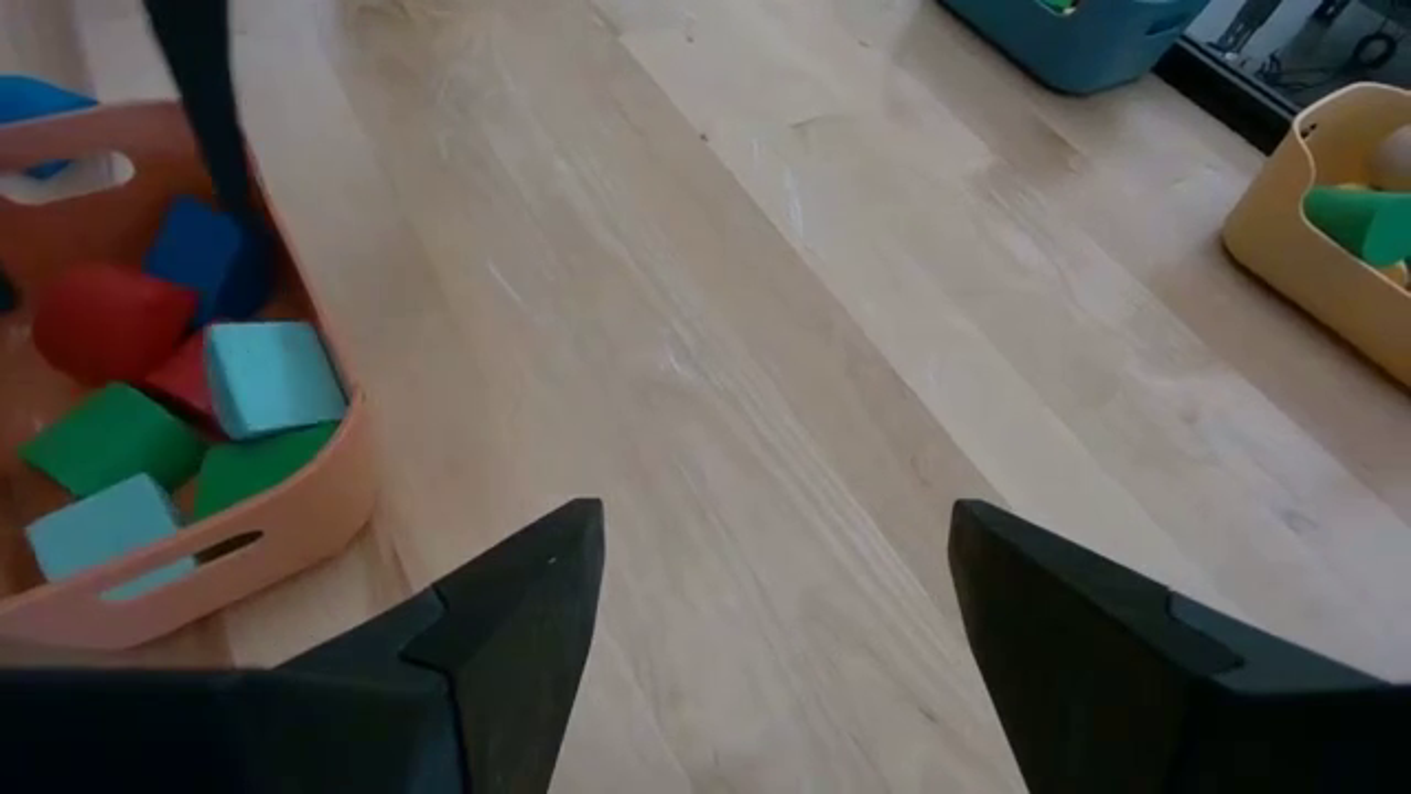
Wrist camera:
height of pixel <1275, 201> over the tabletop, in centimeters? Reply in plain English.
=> It's 3.6 centimetres up.
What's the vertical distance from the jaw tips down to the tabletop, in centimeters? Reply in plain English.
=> I'd estimate 11.5 centimetres.
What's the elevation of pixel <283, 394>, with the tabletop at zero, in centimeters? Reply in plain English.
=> It's 2.9 centimetres up.
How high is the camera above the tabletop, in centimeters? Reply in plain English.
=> It's 21.4 centimetres up.
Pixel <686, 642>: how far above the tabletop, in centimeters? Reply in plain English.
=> Its height is 0.0 centimetres.
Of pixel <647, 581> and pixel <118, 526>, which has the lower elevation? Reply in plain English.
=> It's pixel <647, 581>.
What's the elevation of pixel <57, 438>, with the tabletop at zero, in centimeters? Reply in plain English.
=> Its height is 2.2 centimetres.
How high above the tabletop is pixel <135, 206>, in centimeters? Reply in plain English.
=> Its height is 3.1 centimetres.
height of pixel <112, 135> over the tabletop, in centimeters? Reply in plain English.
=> Its height is 5.5 centimetres.
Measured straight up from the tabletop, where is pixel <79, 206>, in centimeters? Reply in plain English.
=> Its height is 3.5 centimetres.
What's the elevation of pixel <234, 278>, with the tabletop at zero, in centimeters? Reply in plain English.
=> Its height is 2.1 centimetres.
